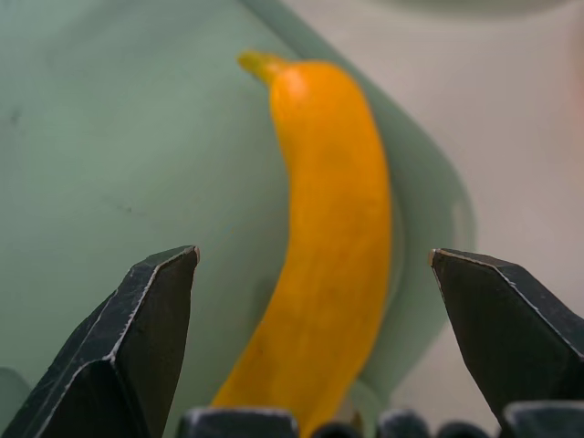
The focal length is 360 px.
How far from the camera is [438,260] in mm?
100

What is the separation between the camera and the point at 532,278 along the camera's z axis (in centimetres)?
7.2

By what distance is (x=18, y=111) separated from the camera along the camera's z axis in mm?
168

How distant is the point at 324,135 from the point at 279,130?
1.8 centimetres

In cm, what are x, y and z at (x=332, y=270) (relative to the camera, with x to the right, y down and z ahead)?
(1.3, 1.5, 10.6)

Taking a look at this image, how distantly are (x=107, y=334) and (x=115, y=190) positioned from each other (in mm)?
103

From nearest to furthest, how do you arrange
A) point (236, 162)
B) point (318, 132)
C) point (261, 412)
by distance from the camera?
point (261, 412), point (318, 132), point (236, 162)

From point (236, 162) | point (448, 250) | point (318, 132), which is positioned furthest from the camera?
point (236, 162)

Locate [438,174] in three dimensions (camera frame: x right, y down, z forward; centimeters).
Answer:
(5.9, -1.7, 14.2)

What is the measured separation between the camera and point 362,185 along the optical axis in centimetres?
11.4

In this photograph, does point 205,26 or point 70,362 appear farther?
point 205,26

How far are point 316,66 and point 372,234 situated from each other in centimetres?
6.5

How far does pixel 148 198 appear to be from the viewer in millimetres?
146

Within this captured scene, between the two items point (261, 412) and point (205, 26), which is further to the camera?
point (205, 26)

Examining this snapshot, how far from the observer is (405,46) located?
16.6cm

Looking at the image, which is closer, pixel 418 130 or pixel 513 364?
pixel 513 364

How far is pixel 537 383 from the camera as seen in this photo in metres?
0.064

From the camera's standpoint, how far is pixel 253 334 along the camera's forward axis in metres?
0.120

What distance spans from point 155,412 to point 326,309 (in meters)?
0.052

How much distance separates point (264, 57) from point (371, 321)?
11.4cm

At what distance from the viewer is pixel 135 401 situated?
0.062 metres

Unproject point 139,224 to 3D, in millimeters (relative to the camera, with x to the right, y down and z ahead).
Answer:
(-59, 3, 143)
